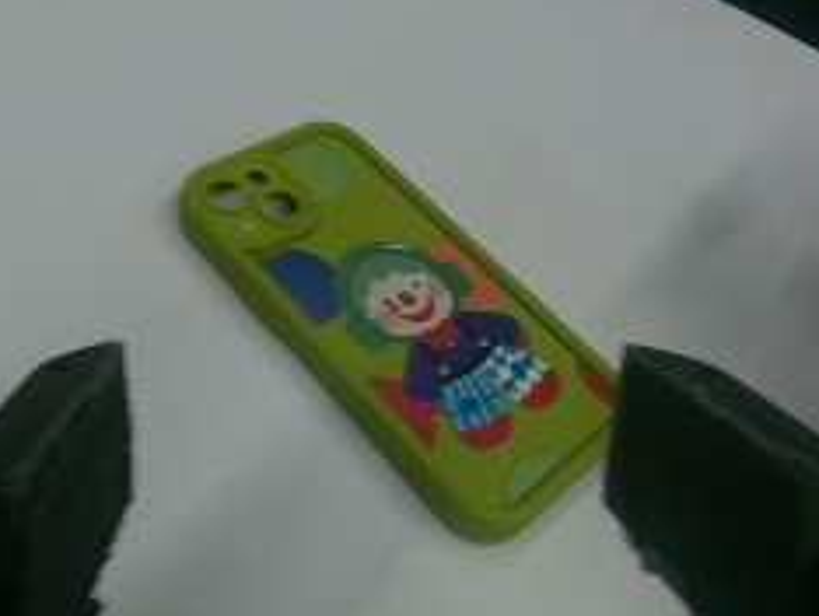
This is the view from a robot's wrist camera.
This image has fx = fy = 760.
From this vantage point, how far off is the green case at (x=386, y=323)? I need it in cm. 22.7 cm
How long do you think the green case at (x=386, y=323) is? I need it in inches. 5.7 in
